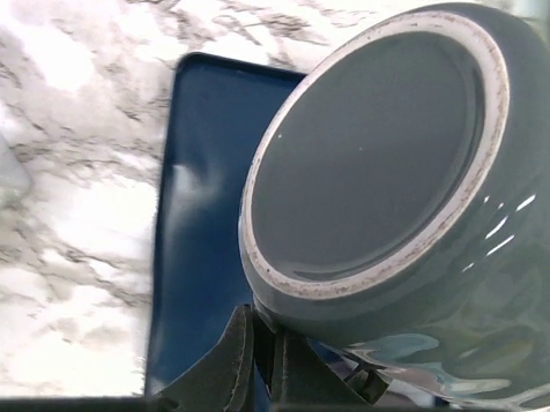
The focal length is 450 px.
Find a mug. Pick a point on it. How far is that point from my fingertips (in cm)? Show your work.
Where the fingertips would meet: pixel (271, 320), depth ≈ 14.9 cm
Mug: pixel (443, 225), depth ≈ 8.8 cm
Forward = object depth − fingertip depth = 8.8 − 14.9 = -6.1 cm
Right of the fingertips ≈ 3.6 cm
Down from the fingertips ≈ -2.6 cm
Total distance = √(forward² + right² + down²) = √((-6.1)² + 3.6² + (-2.6)²) = 7.5 cm
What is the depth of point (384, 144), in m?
0.11
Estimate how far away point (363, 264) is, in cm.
9.9
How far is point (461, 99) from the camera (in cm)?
9.5
